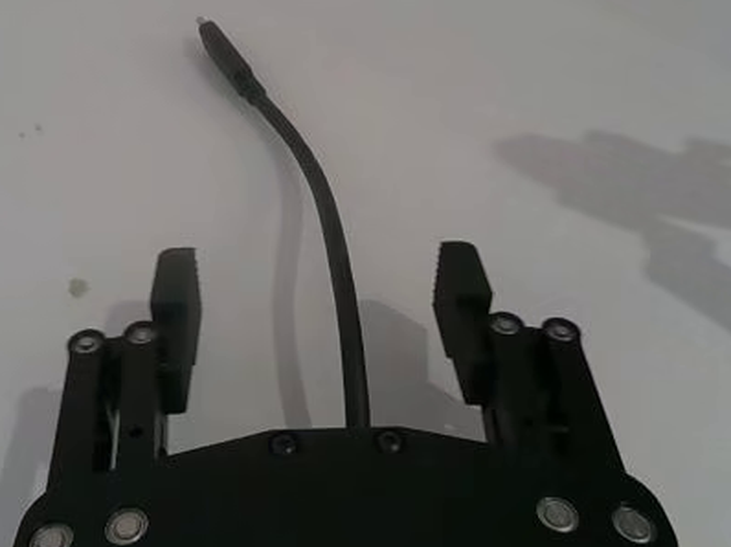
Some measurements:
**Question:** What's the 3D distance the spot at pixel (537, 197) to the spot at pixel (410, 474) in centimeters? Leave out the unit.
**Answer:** 12.6

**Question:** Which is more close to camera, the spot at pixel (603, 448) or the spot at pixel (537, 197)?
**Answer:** spot at pixel (603, 448)

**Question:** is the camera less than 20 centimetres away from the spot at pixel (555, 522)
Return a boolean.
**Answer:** true

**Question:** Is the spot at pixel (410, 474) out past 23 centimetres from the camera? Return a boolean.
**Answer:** false

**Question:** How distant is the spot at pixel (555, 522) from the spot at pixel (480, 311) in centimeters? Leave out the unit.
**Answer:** 5.7

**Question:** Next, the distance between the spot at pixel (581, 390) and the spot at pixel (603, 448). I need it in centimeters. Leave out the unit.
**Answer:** 1.3

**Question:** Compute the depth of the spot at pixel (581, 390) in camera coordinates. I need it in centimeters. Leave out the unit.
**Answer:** 14.1

